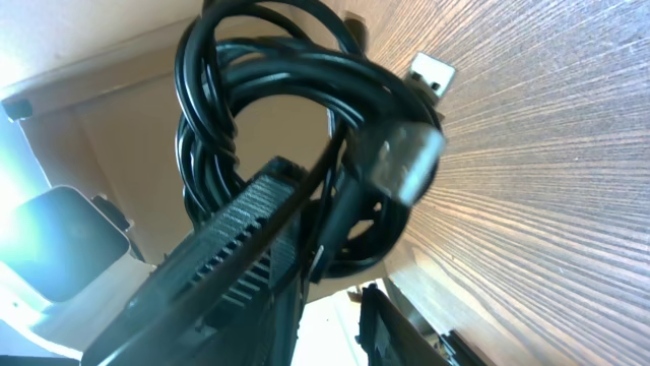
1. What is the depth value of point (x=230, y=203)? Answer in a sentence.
Point (x=230, y=203) sits 10.7 cm from the camera.
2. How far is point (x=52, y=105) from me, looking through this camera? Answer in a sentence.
The estimated depth of point (x=52, y=105) from the camera is 82.7 cm.
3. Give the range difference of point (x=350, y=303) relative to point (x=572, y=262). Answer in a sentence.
With point (x=572, y=262) set to zero depth, point (x=350, y=303) sits at 208.9 cm.
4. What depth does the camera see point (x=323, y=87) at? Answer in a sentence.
The camera is separated from point (x=323, y=87) by 9.2 cm.
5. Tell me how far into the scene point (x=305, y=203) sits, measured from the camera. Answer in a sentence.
Looking through the camera, point (x=305, y=203) is about 10.4 cm away.
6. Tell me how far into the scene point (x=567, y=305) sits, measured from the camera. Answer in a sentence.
From the lens, point (x=567, y=305) is about 20.8 cm away.
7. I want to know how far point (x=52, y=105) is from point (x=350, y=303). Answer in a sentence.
As the crow flies, point (x=52, y=105) to point (x=350, y=303) is 198.9 cm.
